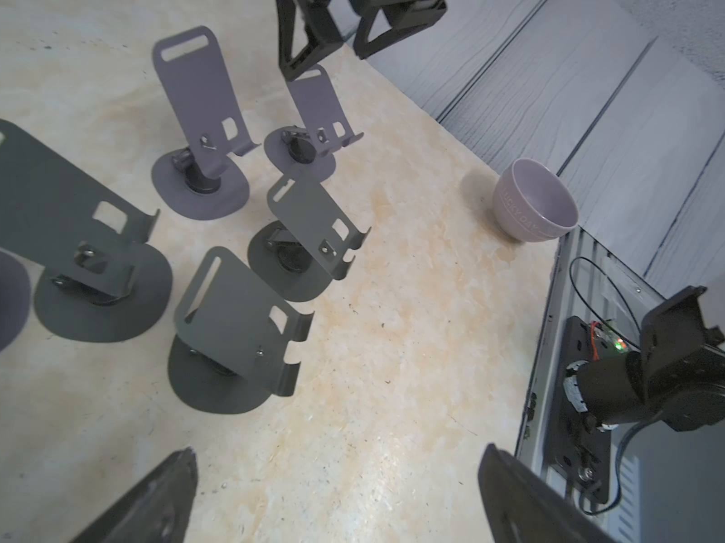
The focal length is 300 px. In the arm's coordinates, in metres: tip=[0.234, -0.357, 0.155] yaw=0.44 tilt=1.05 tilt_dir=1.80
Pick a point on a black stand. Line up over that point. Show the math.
Black stand: at (28, 202)
Where the gripper would land: (258, 473)
Gap right in the picture ≈ -0.141 m
Gap up in the picture ≈ 0.106 m
Picture right, in the arm's axes = (cos(yaw), sin(yaw)) = (cos(0.44), sin(0.44)) = (0.905, 0.426)
Picture up, in the arm's axes = (-sin(yaw), cos(yaw)) = (-0.426, 0.905)
Move = gap right · picture right + gap up · picture up = -0.141 · (0.905, 0.426) + 0.106 · (-0.426, 0.905) = (-0.173, 0.036) m
Goal = tip + move = (0.234, -0.357) + (-0.173, 0.036) = (0.061, -0.321) m
Length of the move = √((-0.173)² + 0.036²) = 0.177 m
Lined up before moving (within 0.02 m)? 0.177 ≥ 0.02, so no
